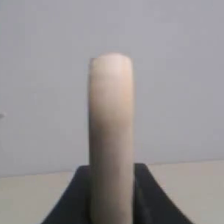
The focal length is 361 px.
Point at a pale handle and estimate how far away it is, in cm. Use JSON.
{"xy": [112, 149], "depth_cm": 8.1}
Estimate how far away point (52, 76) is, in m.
0.566
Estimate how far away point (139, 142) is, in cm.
56.3
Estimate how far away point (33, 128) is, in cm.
61.6
